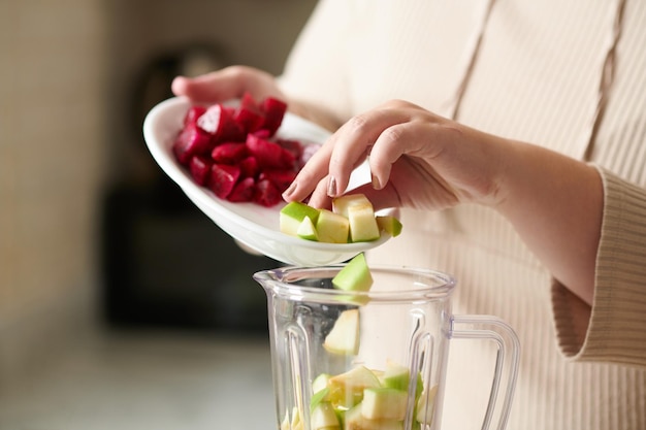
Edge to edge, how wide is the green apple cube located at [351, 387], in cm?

2.4 centimetres.

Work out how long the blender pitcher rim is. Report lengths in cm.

11.8 centimetres.

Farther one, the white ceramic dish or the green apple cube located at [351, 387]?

The white ceramic dish.

